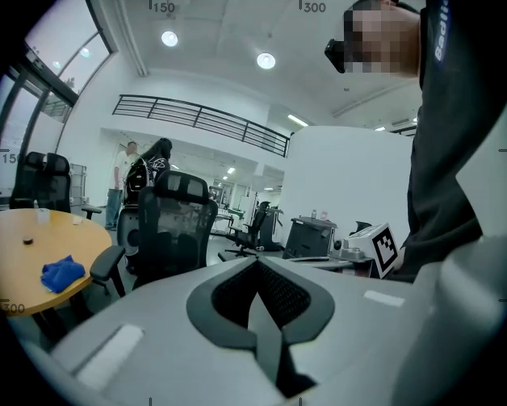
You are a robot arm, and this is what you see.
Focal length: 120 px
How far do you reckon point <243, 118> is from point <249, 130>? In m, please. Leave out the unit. 0.44
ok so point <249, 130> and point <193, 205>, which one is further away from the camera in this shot point <249, 130>
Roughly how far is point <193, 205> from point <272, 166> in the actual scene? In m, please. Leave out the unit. 3.29
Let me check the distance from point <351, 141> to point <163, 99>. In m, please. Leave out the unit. 4.97
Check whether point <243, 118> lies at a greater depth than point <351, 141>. Yes
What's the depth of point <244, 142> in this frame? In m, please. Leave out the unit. 3.35
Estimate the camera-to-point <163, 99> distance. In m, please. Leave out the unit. 2.41
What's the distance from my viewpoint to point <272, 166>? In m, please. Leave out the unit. 3.67
